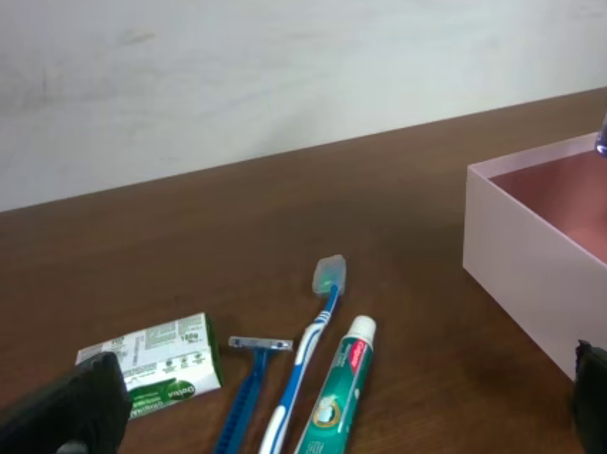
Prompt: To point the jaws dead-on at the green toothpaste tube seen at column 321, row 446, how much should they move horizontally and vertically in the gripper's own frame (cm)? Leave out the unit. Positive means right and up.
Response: -1.6, -14.7

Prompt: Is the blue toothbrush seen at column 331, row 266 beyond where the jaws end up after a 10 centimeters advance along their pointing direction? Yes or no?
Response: Yes

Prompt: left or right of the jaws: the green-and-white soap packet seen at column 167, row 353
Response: left

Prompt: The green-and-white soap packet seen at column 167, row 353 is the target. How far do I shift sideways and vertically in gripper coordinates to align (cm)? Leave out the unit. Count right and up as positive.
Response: -11.7, -13.8

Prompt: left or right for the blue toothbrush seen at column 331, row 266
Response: left

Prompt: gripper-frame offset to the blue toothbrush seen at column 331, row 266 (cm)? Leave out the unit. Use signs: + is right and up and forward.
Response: -1.7, -13.5, 25.0

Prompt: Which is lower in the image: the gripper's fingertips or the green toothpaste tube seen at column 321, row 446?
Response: The green toothpaste tube seen at column 321, row 446

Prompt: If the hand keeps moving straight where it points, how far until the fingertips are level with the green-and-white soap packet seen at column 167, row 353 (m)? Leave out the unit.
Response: 0.152

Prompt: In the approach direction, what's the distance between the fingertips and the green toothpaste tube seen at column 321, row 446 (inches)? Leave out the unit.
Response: 3.7

